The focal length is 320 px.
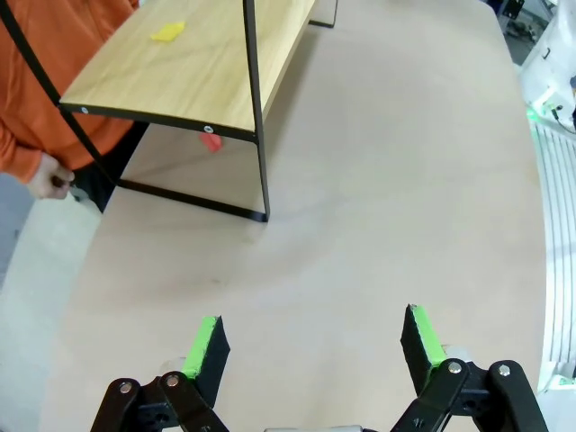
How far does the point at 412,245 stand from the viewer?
0.364 meters

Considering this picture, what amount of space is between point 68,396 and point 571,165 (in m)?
1.079

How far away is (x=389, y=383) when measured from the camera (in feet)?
1.004

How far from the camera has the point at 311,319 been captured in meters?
0.329

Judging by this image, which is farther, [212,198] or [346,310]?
[212,198]

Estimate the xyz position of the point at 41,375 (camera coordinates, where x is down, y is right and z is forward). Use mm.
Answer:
(588, -1038, 949)

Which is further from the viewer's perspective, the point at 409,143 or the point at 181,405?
the point at 409,143

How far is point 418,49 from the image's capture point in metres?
0.503

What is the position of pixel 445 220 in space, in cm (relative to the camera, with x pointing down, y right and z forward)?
(-1.6, 18.9, 37.8)

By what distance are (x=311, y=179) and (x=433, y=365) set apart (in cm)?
31.5

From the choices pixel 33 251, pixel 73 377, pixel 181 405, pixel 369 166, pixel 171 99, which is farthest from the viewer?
pixel 33 251

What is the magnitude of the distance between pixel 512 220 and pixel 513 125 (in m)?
0.193

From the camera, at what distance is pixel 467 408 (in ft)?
0.287

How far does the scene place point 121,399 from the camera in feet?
0.266

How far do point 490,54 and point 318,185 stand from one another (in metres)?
0.517

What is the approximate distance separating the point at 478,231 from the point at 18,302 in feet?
5.376

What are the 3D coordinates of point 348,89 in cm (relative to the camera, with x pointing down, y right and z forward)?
(-21.4, 8.1, 45.1)

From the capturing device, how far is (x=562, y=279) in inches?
19.33

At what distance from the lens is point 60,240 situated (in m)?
1.157

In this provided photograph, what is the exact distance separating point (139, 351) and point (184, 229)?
0.146 metres

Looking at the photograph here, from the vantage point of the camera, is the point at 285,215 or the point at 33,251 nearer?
the point at 285,215

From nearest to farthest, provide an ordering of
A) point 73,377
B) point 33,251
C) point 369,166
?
point 73,377, point 369,166, point 33,251

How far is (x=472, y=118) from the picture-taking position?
0.446 meters
